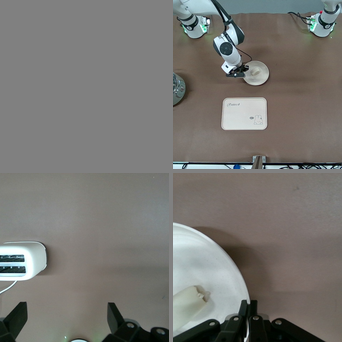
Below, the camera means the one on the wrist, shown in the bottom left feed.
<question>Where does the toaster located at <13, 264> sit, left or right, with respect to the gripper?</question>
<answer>left</answer>
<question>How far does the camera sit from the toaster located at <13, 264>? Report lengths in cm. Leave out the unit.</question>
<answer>51.0</answer>
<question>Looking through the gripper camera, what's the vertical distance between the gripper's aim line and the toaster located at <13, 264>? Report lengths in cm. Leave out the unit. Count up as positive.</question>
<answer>1.2</answer>
